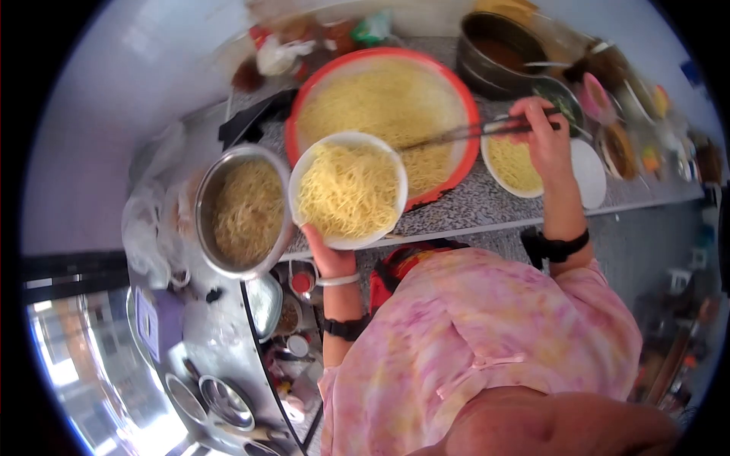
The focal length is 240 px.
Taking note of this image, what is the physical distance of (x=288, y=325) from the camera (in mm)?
1160

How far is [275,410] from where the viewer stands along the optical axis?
622mm

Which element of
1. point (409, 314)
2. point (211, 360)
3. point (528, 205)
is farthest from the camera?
point (211, 360)

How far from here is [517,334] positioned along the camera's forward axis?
17.8cm

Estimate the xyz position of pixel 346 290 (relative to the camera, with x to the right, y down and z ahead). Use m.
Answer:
(-0.055, 0.082, 0.374)

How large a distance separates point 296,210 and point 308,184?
0.164ft

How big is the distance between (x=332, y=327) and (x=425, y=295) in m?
0.176

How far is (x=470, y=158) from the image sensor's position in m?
0.458

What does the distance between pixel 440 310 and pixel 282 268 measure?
1.102m

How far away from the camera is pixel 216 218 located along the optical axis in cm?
46.0

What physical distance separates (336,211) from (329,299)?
142mm

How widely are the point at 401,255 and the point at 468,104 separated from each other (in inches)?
15.93

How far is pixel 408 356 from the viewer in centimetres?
22.2

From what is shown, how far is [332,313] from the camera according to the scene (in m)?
0.368

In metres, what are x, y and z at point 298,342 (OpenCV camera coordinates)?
(-0.452, 0.561, 1.154)

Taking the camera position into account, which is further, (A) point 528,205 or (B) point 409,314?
(A) point 528,205

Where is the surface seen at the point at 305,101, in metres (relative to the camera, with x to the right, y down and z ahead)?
(-0.182, -0.342, 0.482)

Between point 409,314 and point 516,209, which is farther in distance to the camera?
point 516,209

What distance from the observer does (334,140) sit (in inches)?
14.57

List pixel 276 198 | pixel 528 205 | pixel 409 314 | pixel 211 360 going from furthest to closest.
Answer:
pixel 211 360 > pixel 528 205 > pixel 276 198 > pixel 409 314

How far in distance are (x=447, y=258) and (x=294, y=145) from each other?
0.408m

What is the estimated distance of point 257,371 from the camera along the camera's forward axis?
0.622 metres

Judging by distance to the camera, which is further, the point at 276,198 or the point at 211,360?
the point at 211,360
